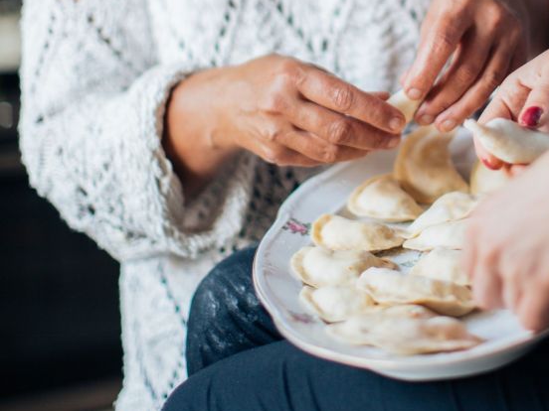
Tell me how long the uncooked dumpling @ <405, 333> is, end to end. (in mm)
113 mm.
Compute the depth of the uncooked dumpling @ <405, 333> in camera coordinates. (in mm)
957 mm.
